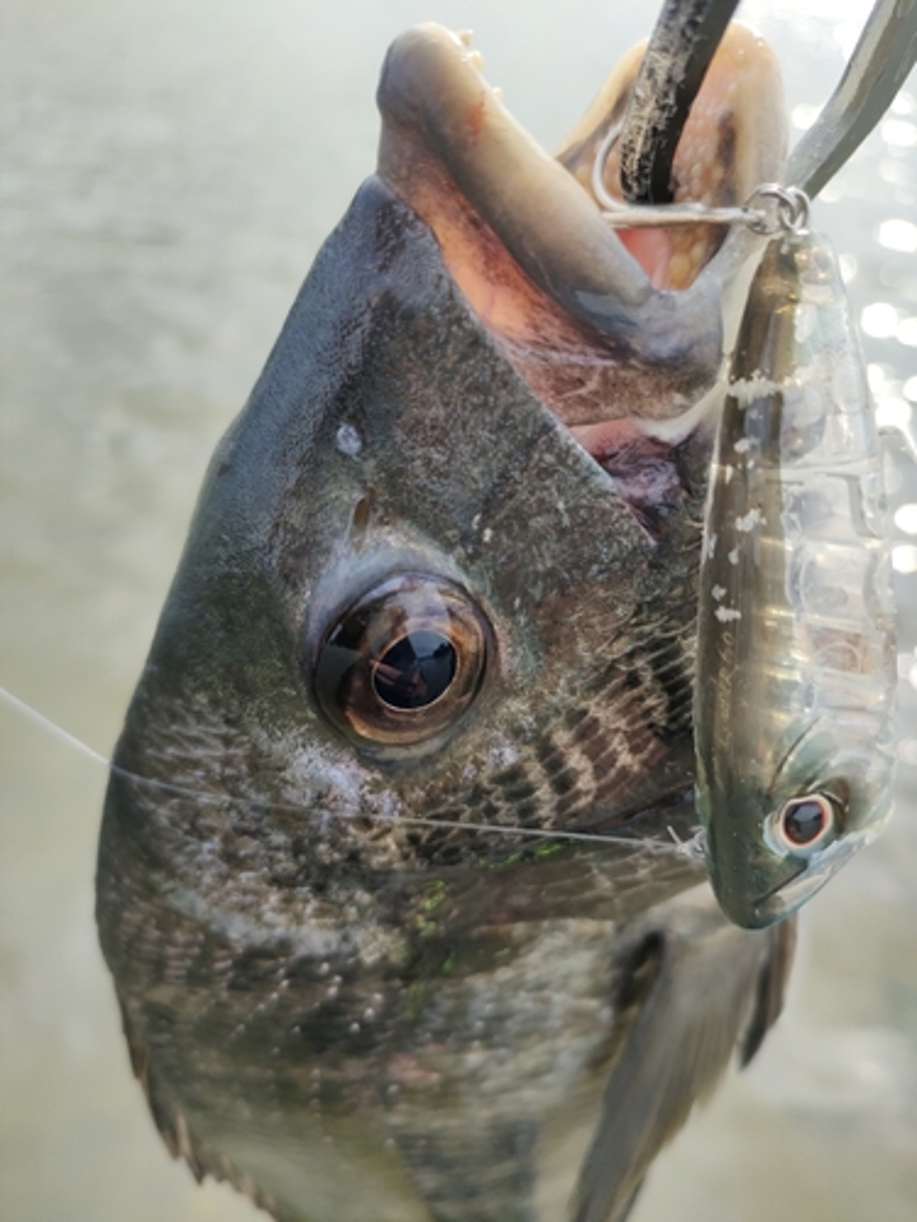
sensor-to-silver fishing lure near (793, 602) distance ... 14.3 centimeters.
camera depth of the spot at pixel (597, 140) ... 16.6 centimeters.
camera depth of the spot at pixel (668, 392) ... 15.2 centimeters.
sensor-to-spot at pixel (414, 69) distance ... 14.5 centimeters.
the spot at pixel (199, 834) range from camera ... 18.6 centimeters.
